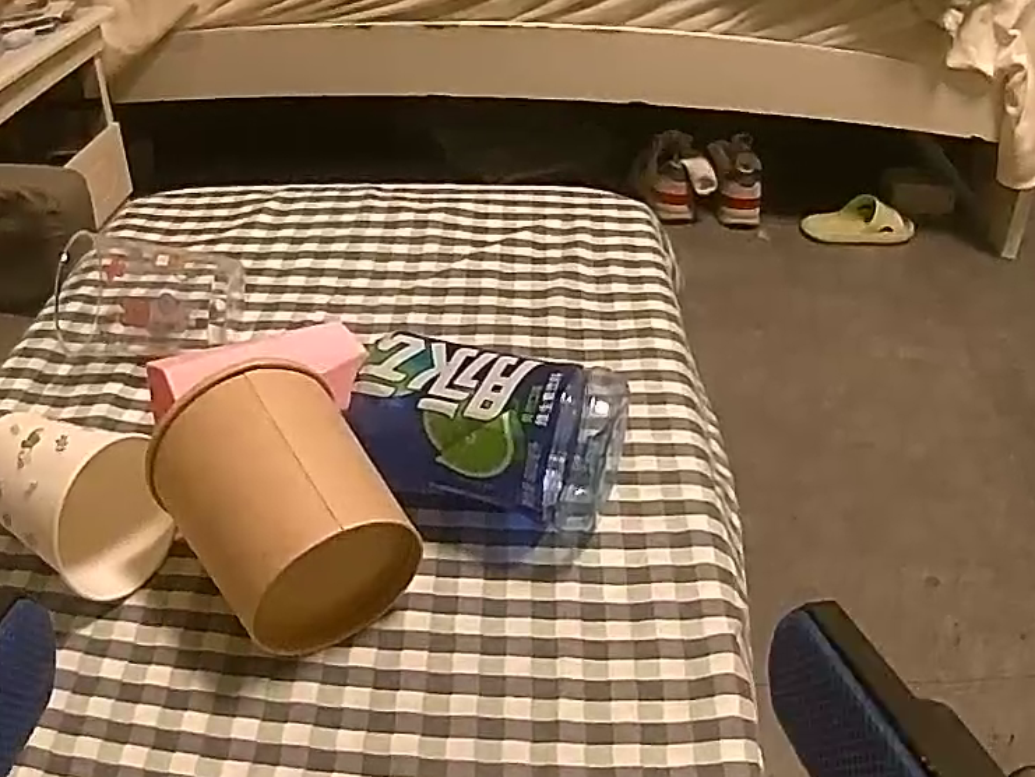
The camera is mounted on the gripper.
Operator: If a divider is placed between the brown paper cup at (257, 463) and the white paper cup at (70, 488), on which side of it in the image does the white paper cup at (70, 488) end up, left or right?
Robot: left
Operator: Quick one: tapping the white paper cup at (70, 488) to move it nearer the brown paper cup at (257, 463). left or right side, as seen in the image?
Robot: left
